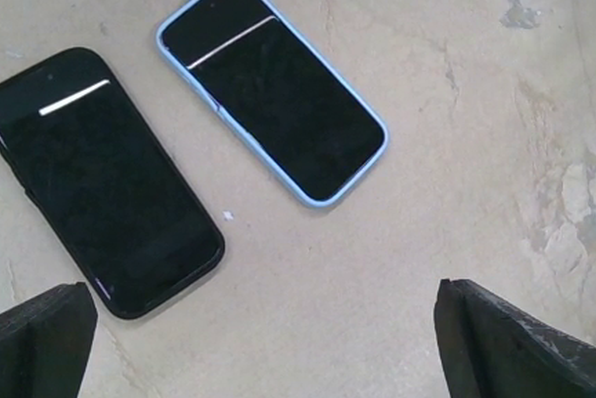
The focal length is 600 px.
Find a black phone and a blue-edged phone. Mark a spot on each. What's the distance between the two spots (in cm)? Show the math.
Black phone: pixel (106, 188), depth ≈ 33.2 cm
Blue-edged phone: pixel (246, 60), depth ≈ 36.9 cm
Gap in the image plane ≈ 11.0 cm
Depth gap = 36.9 - 33.2 = 3.7 cm
Straight-line distance = √(gap in the image plane² + depth gap²) = √(11.0² + 3.7²) = 11.6 cm
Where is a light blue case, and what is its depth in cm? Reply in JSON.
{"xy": [188, 78], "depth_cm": 35.7}
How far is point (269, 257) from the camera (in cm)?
36.0
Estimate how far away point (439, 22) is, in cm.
42.5
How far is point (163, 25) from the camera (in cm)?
36.0
